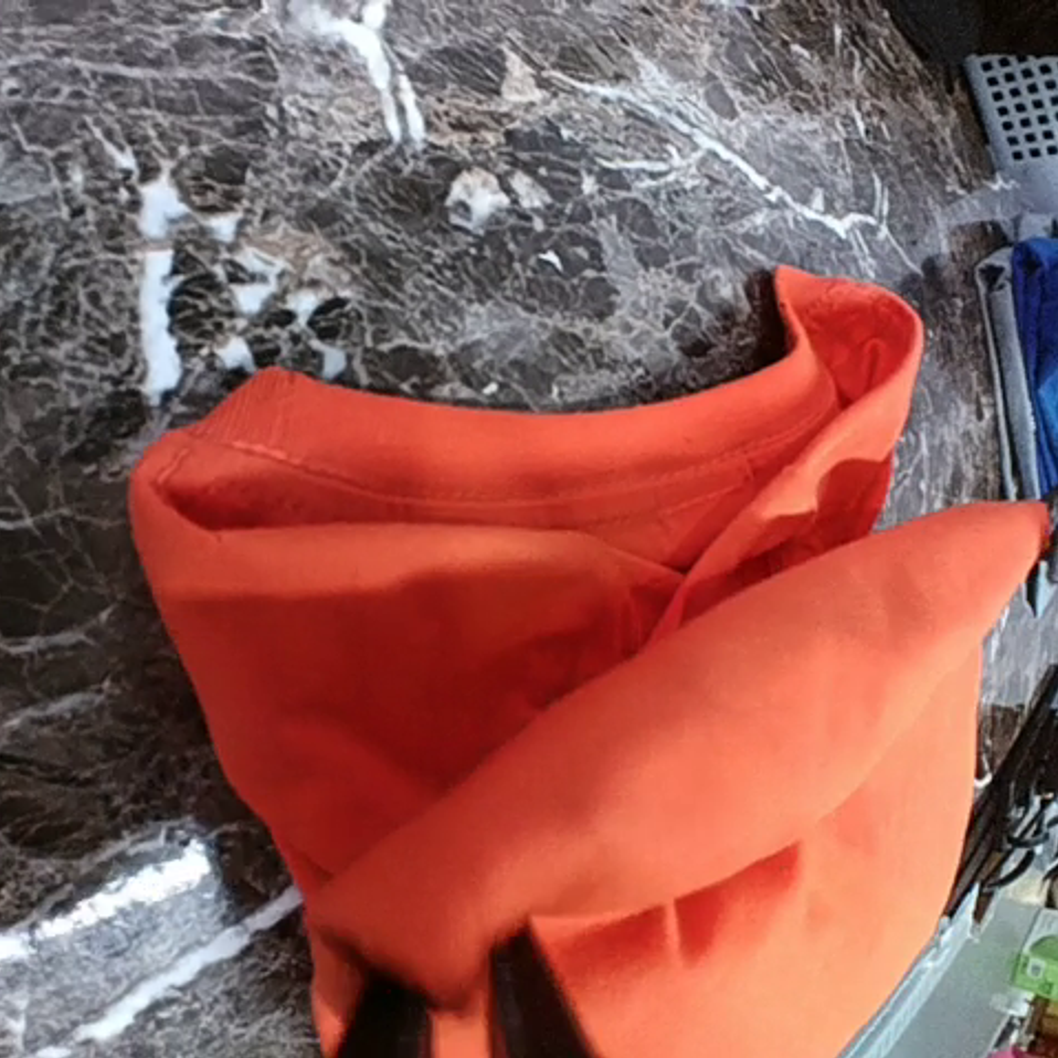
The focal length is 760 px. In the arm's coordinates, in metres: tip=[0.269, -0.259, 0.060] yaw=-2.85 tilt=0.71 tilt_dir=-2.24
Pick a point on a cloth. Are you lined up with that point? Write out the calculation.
Cloth: pixel (449, 668)
Spot straight below the gripper: (356, 858)
Error right in the picture ≈ 0.019 m
Error up in the picture ≈ 0.031 m
Picture right, in the arm's axes = (cos(yaw), sin(yaw)) = (cos(-2.85), sin(-2.85)) = (-0.958, -0.287)
Picture up, in the arm's axes = (-sin(yaw), cos(yaw)) = (0.287, -0.958)
Move = error right × picture right + error up × picture up = 0.019 × (-0.958, -0.287) + 0.031 × (0.287, -0.958) = (-0.009, -0.035) m
New position = tip + move = (0.269, -0.259) + (-0.009, -0.035) = (0.260, -0.294) m
Distance to move = √((-0.009)² + (-0.035)²) = 0.036 m
Lined up (within 0.02 m)? 0.036 ≥ 0.02, so no
